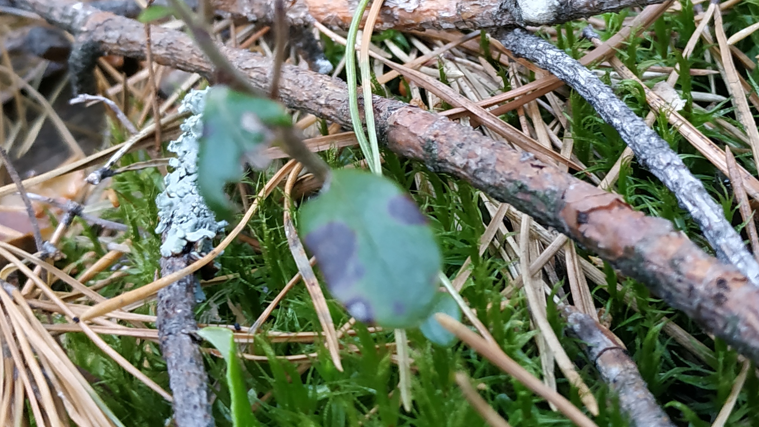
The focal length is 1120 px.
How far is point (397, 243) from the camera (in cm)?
11.6
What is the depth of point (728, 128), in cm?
16.9
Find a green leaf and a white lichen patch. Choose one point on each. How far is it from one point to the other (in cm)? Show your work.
Green leaf: at (373, 249), depth ≈ 11.6 cm
White lichen patch: at (186, 189), depth ≈ 17.0 cm
Difference across the image ≈ 3.2 cm
Depth difference = 17.0 - 11.6 = 5.4 cm
Total distance = √(difference across the image² + depth difference²) = √(3.2² + 5.4²) = 6.3 cm
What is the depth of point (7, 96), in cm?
23.5
